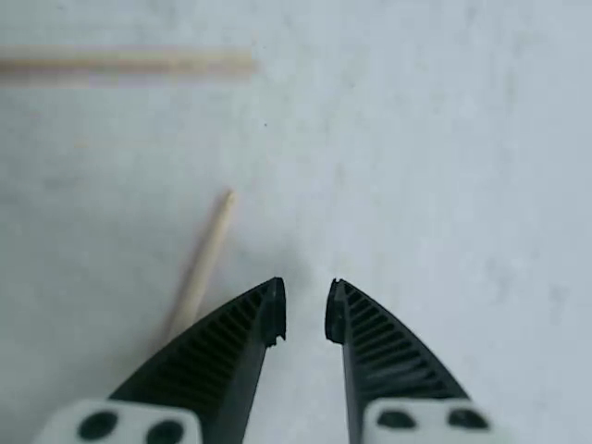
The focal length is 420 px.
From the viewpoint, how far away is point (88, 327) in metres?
0.146

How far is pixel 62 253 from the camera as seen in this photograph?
0.464ft

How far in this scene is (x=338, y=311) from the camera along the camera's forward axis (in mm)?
116

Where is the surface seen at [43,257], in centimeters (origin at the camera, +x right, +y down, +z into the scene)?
(-8.7, 1.2, 14.0)

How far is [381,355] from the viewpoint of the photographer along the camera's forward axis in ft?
0.308

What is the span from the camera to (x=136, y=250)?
0.149 m

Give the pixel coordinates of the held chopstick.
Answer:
(129, 62)

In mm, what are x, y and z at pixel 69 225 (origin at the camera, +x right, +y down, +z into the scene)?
(-79, 1, 141)

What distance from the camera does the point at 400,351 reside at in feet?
0.310

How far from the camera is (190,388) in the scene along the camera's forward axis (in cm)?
8.9

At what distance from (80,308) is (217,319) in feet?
0.216

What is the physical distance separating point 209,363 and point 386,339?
0.041 metres

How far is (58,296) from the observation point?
0.467ft
